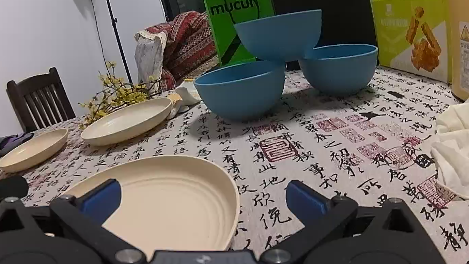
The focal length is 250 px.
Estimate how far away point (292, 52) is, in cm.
35.4
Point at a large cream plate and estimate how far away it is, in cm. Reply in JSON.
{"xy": [115, 123], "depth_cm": 54.9}
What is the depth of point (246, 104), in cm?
35.7
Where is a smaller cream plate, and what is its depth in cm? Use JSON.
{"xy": [30, 159], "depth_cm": 41.5}
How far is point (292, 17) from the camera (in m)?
0.317
